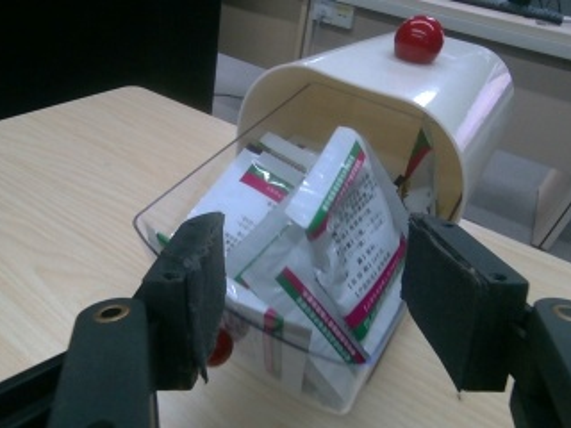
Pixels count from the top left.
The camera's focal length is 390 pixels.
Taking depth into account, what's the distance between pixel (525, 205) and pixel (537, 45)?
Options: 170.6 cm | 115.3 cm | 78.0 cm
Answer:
78.0 cm
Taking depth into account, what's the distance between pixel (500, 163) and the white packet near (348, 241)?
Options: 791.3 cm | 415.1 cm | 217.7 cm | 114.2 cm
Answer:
217.7 cm
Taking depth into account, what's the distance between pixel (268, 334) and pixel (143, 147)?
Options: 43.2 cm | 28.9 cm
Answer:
43.2 cm
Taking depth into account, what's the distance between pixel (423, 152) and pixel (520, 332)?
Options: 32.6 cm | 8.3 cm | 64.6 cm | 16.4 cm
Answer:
16.4 cm
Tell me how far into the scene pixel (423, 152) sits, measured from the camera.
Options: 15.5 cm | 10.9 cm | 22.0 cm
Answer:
22.0 cm
